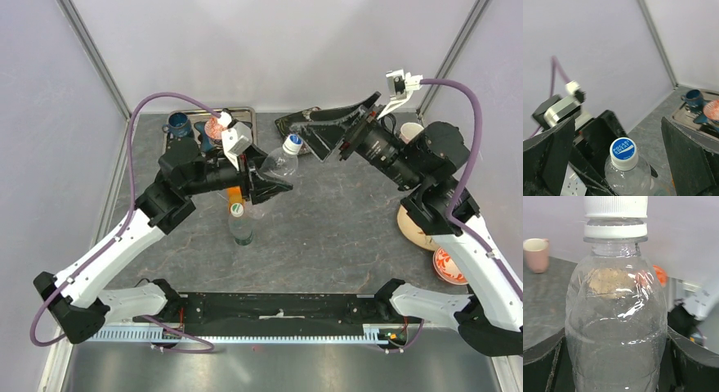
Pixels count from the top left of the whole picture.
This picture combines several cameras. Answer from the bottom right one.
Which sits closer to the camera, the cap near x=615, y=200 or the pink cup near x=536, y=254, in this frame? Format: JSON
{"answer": "cap"}

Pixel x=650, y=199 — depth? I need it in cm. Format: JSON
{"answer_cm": 63.1}

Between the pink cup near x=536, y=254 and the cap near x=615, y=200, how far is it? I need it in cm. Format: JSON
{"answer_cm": 65.3}

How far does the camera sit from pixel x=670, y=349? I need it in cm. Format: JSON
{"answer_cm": 9.5}

